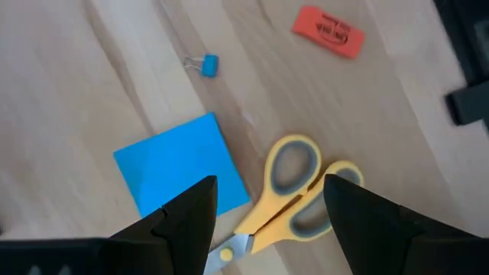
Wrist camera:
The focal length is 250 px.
With y pointing up, when moving the mouse from the yellow-handled scissors to the red eraser, is the vertical offset negative or positive?
A: negative
B: positive
B

Between saying the red eraser is on the photo's right and saying it is on the photo's left, which is the mistake, the second or the first?
A: the second
B: the first
A

